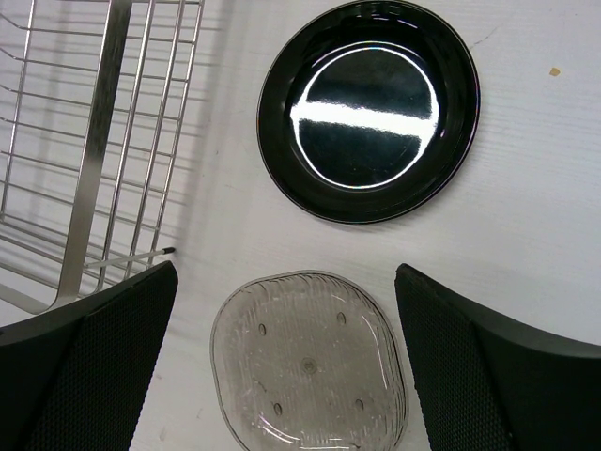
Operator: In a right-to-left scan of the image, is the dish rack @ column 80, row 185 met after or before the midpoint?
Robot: After
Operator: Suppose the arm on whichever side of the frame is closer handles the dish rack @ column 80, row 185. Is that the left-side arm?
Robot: Yes
